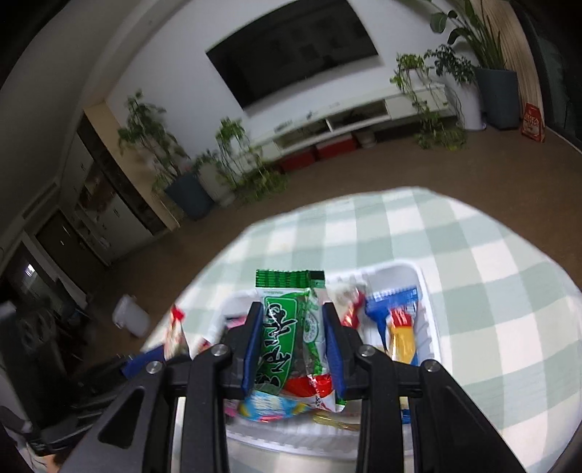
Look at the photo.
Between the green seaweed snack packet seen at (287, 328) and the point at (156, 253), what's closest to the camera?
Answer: The green seaweed snack packet seen at (287, 328)
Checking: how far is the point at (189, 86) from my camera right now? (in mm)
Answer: 1619 mm
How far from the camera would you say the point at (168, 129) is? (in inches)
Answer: 77.7 in
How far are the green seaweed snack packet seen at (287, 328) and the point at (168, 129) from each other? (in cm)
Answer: 273.3 cm
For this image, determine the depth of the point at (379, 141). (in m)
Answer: 1.691 m
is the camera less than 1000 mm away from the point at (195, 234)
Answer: No
